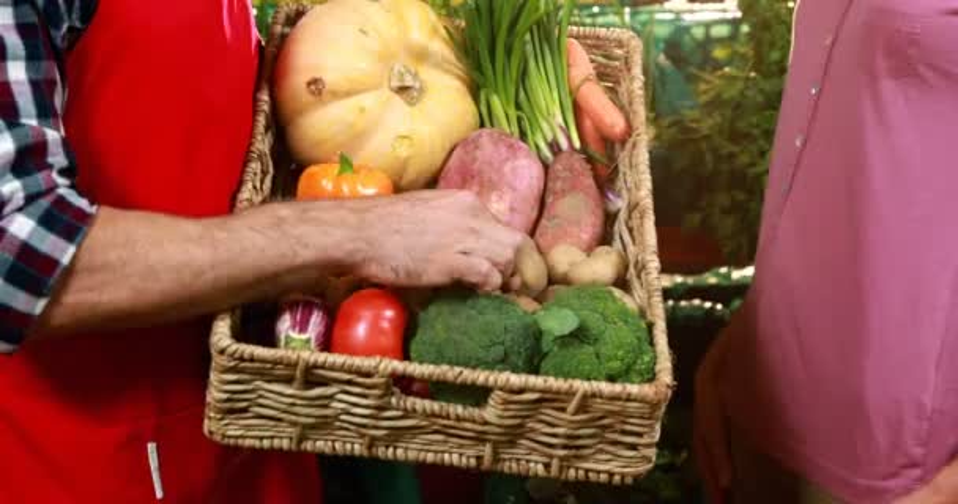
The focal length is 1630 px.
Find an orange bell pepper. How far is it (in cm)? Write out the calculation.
Position in the image: (341, 181)
Opposite edges: (298, 183), (391, 180)
Span in pixels = √((391 - 298)² + (183 - 180)²) = 93 px
Real span ≈ 9.3 cm
Distance from the camera = focal length × real span / span in pixels = 1630 × 9.3 / 93 = 163.0 cm
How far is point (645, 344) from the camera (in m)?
1.493
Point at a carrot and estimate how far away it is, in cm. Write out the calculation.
Position in the image: (594, 95)
Opposite edges: (566, 40), (620, 140)
Span in pixels = √((620 - 566)² + (140 - 40)²) = 114 px
Real span ≈ 12.5 cm
Distance from the camera = focal length × real span / span in pixels = 1630 × 12.5 / 114 = 178.7 cm
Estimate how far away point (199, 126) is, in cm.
156.3
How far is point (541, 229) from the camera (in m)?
1.679
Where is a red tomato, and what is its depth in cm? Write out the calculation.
Position in the image: (371, 325)
Opposite edges: (333, 336), (407, 314)
Span in pixels = √((407 - 333)² + (336 - 314)²) = 77 px
Real span ≈ 7.1 cm
Distance from the camera = focal length × real span / span in pixels = 1630 × 7.1 / 77 = 150.3 cm
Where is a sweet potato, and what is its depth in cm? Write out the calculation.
Position in the image: (498, 177)
Opposite edges: (459, 144), (538, 210)
Span in pixels = √((538 - 459)² + (210 - 144)²) = 103 px
Real span ≈ 10.6 cm
Distance from the camera = focal length × real span / span in pixels = 1630 × 10.6 / 103 = 167.7 cm
